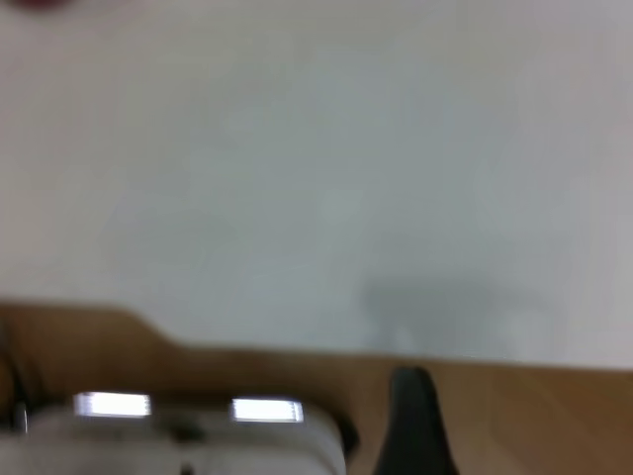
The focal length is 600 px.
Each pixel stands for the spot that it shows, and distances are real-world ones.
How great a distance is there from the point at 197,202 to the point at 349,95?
0.14 meters

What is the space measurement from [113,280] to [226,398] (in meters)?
0.12

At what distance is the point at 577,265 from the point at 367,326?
0.529 ft

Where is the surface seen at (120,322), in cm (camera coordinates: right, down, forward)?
(-14.6, 6.1, 46.1)

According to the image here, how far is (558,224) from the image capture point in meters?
0.45

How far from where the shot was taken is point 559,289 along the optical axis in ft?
1.47

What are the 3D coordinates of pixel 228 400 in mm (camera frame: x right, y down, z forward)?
(-62, 119, 456)

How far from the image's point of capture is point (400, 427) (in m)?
0.10

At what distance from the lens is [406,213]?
1.499 ft

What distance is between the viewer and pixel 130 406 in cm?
45.6

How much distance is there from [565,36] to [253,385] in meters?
0.35

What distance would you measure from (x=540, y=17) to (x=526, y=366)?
0.26 meters

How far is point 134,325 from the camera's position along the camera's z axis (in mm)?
461

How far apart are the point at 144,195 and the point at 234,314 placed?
11.5 cm

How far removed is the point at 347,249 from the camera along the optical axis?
0.46m

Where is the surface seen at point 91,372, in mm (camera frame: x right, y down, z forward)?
(-167, 99, 460)

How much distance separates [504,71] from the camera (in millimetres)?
458

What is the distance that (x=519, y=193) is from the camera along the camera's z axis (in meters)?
0.45
